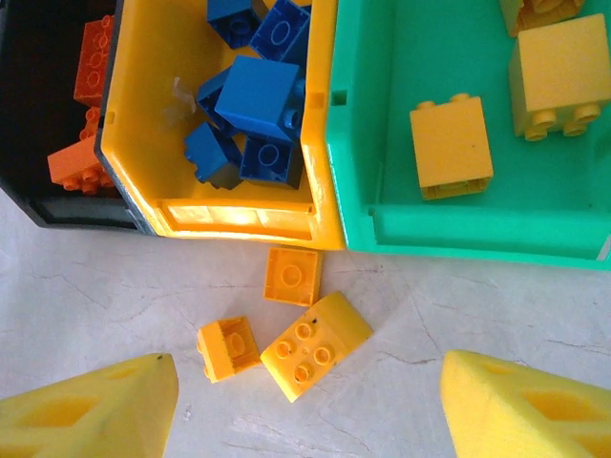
Checking the block seen at column 449, row 131 against the yellow brick seen at column 560, row 66, the one nearer my gripper is the block.
In the wrist camera view, aligning the jaws with the blue lego seen at column 262, row 97 takes a move of 2.1cm to the left and 5.0cm up.
The approach depth from the fingertips to the blue lego seen at column 262, row 97 is about 12.5cm.
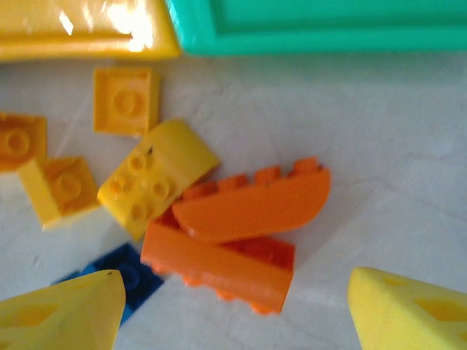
Checking the yellow lego seen at column 171, row 158 against the green container seen at column 211, row 27, the one nearer my gripper is the yellow lego.
The approach depth from the fingertips to the blue lego seen at column 141, row 282 is about 4.4cm.
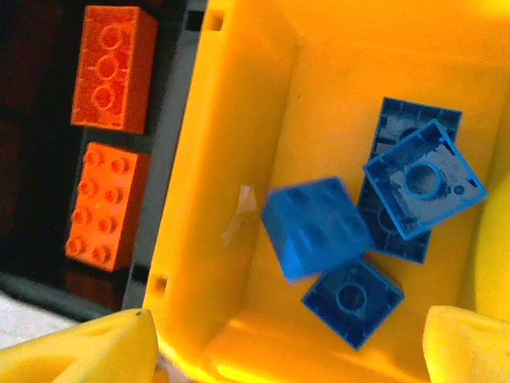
Checking the yellow container seen at column 321, row 28 against the blue lego seen at column 317, row 229, the one nearer my gripper is the blue lego.
The approach depth from the fingertips to the blue brick seen at column 423, row 181 is about 6.0cm.
